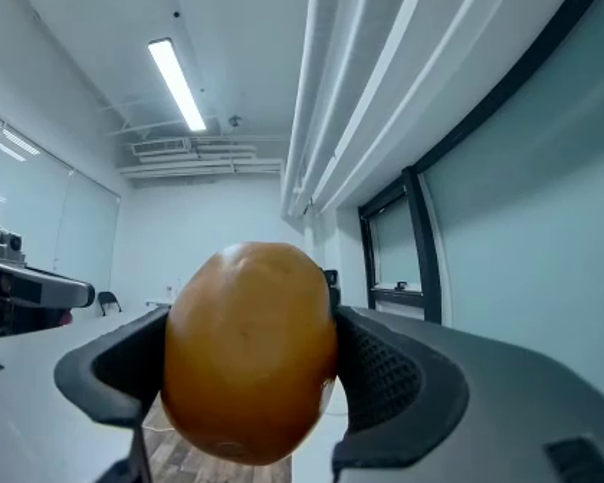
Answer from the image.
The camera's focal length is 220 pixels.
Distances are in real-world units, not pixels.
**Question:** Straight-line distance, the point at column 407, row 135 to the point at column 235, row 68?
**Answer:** Roughly 2.13m.

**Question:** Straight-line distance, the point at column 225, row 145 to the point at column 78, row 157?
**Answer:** Roughly 2.20m.

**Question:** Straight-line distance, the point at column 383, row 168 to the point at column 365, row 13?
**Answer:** Roughly 1.04m.

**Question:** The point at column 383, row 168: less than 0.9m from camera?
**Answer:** No.

